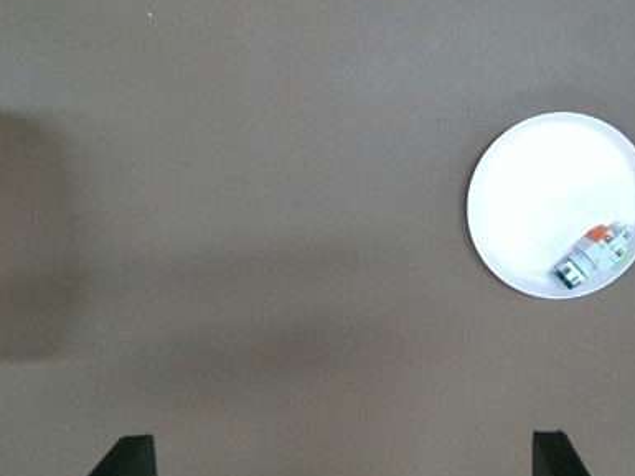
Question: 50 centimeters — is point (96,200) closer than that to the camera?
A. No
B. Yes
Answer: A. No

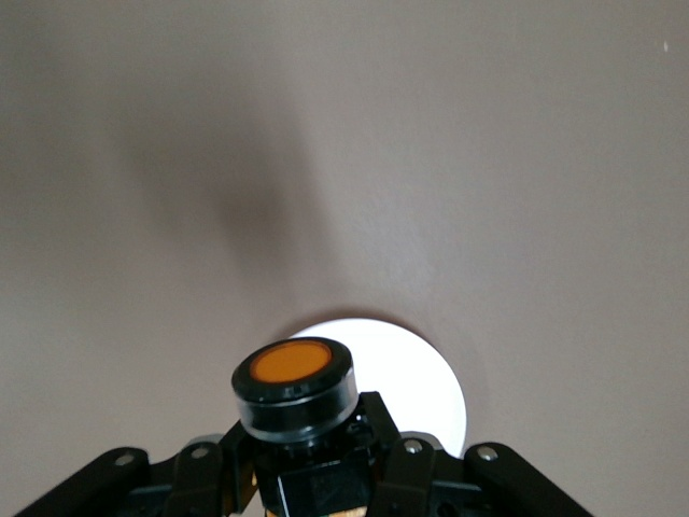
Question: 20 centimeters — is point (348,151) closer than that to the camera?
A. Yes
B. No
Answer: B. No

